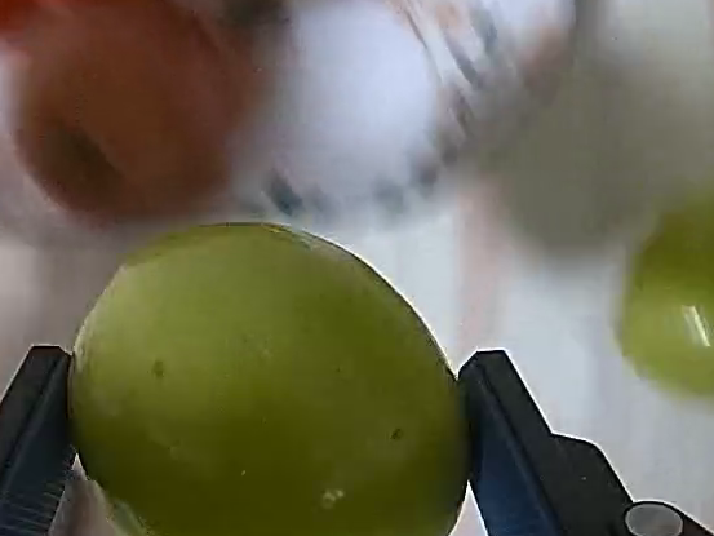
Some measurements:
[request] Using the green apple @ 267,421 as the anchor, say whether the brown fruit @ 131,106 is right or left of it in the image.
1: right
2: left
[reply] 2
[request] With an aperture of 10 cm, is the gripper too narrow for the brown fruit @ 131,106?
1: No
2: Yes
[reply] 1
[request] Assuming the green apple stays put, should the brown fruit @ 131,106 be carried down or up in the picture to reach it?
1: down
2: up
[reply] 1
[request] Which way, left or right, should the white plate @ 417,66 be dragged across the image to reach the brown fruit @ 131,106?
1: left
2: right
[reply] 1
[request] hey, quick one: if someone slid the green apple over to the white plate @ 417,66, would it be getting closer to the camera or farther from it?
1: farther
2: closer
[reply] 1
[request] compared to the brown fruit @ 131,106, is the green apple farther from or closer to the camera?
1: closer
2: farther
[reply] 1
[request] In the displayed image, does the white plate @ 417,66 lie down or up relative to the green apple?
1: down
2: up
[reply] 2
